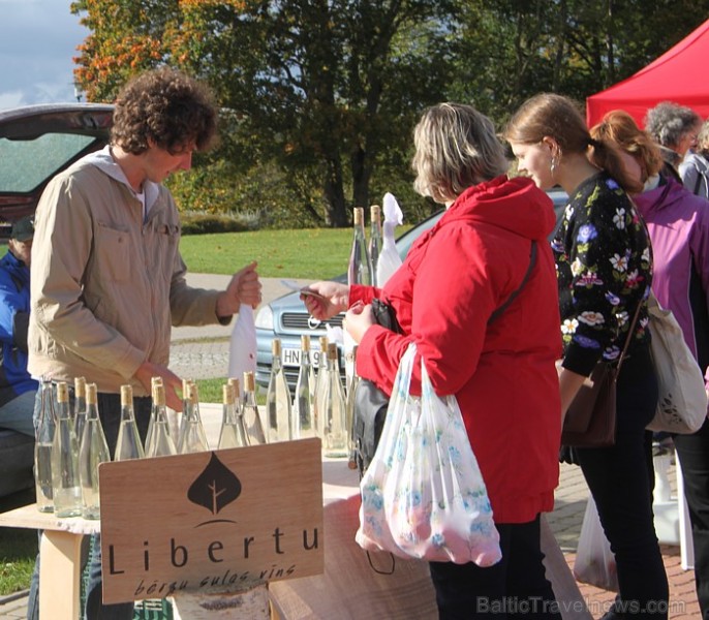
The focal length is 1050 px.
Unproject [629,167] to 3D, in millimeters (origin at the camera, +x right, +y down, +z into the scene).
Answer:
(919, -474, 3512)

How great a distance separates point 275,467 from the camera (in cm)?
258

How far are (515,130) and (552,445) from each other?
45.1 inches

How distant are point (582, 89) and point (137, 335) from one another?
2991 cm

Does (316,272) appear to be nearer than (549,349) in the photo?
No

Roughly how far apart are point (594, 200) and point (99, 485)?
1.79 m

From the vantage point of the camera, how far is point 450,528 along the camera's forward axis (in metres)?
2.63

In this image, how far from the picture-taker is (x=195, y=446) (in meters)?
2.98

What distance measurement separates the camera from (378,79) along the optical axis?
101 ft

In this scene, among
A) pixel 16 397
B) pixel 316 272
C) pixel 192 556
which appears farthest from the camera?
pixel 316 272

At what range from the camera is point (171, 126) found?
3.18 meters

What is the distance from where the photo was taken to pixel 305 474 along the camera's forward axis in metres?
2.61

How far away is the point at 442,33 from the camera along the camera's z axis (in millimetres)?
32500

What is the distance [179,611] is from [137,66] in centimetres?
2930

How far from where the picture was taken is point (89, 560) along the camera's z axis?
3576 mm

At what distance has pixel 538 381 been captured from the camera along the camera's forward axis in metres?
2.76

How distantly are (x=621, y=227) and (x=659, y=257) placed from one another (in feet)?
2.55

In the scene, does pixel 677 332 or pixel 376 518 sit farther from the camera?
pixel 677 332

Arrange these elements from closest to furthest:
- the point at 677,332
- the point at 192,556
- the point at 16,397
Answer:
1. the point at 192,556
2. the point at 677,332
3. the point at 16,397

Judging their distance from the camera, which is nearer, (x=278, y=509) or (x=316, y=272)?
(x=278, y=509)

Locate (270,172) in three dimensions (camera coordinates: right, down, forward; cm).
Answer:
(-281, -461, 3516)

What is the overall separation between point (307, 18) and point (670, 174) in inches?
1079

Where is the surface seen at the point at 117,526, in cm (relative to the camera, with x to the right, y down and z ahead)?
(-55, 50, 244)
